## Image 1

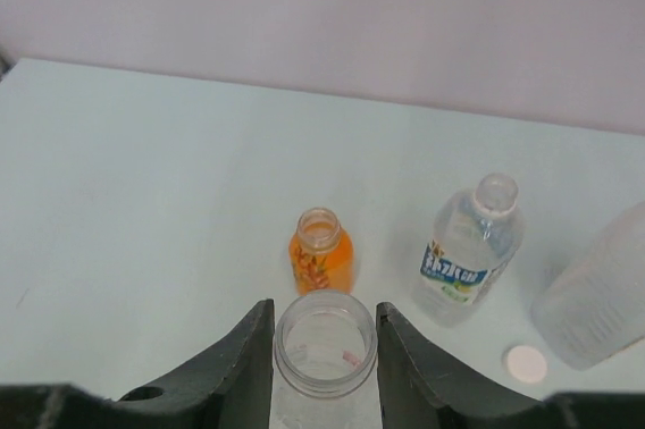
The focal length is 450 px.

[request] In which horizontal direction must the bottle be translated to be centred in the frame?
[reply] left
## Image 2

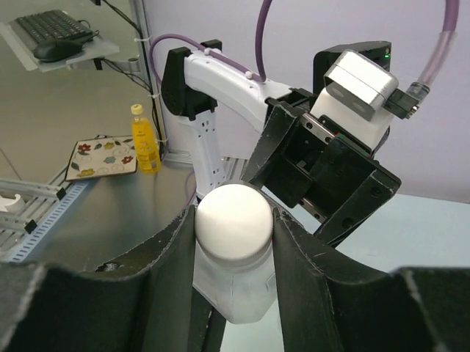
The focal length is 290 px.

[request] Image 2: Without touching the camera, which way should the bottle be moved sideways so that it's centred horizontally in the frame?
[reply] right
